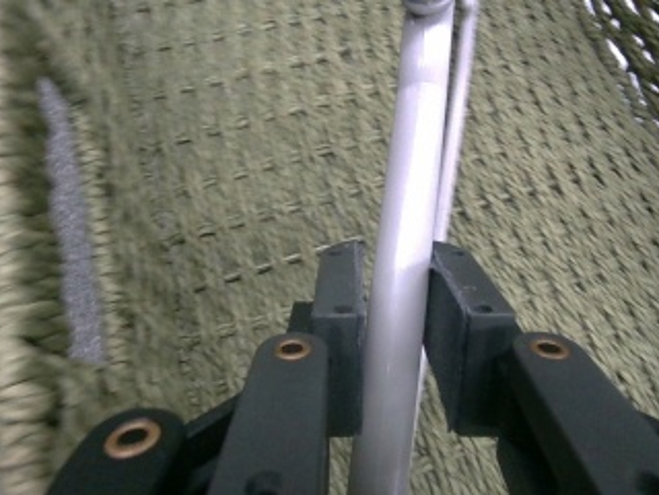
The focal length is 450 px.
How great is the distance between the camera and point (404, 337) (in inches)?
3.52

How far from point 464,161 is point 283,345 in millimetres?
165

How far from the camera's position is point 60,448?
6.3 centimetres

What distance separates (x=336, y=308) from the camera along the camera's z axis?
8.1 cm

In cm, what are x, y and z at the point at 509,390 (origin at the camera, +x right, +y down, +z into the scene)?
(3.0, 2.3, 7.1)

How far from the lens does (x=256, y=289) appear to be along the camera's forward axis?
190mm

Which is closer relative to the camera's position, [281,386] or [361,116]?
[281,386]

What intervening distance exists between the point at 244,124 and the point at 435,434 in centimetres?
16.0

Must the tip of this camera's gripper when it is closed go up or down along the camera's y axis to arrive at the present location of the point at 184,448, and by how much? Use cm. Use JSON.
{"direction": "down", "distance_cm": 1.9}

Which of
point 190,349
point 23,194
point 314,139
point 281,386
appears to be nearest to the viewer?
point 281,386

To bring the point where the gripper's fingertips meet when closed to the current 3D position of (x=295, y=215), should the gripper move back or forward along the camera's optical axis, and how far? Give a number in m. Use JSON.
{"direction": "forward", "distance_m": 0.088}

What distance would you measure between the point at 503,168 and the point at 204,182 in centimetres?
14.0

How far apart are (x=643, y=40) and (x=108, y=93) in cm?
24.8

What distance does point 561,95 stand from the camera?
22.5 centimetres

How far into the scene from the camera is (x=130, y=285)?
13.8 cm

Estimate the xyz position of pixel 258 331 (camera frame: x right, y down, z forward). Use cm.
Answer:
(-2.9, 3.4, 18.5)

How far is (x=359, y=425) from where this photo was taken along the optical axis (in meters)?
0.082

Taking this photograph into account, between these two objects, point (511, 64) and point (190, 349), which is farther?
point (511, 64)

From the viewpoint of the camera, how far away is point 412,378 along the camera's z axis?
0.291ft

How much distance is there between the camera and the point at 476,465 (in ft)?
0.554

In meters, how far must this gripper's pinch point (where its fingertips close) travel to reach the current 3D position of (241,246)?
0.099

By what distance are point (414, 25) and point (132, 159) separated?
0.131m

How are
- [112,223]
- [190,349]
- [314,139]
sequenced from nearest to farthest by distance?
[112,223] → [190,349] → [314,139]

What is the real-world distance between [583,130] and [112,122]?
0.215 meters

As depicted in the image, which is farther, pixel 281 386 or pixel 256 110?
pixel 256 110

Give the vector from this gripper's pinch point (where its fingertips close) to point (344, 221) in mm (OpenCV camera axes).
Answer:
(-9, -19, 87)

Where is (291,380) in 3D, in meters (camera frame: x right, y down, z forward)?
(-0.005, 0.019, 0.065)
